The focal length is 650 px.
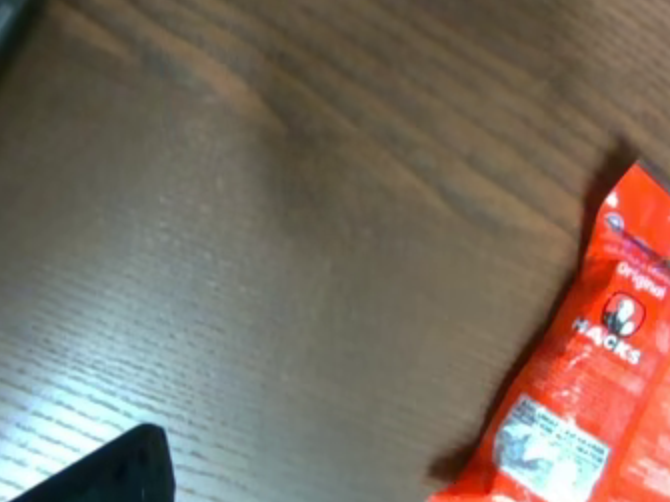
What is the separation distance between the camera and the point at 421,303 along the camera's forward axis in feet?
0.89

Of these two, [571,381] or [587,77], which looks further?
[587,77]

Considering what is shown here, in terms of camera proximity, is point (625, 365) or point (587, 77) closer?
point (625, 365)

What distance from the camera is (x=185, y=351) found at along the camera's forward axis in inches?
10.16

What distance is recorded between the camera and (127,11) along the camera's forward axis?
0.25m

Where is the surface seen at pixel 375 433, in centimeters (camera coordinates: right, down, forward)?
(1.7, 7.5, 27.1)

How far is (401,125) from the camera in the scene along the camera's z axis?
0.26m

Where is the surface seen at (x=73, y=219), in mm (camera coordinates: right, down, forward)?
(-94, -12, 249)

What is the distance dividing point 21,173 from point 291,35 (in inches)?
4.33

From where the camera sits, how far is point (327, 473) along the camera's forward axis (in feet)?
0.88

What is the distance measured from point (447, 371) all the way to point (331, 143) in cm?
10.7

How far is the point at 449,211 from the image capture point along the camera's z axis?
0.27m

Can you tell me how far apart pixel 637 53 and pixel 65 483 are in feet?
0.93

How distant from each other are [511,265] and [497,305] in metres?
0.02

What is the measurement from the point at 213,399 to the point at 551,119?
0.18m

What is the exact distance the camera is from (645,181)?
0.861 feet

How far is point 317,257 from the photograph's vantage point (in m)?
0.26

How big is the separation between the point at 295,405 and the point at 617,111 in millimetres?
189

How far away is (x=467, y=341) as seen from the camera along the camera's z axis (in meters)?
0.27

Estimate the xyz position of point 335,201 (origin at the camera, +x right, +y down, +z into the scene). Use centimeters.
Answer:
(0.1, -2.0, 26.2)
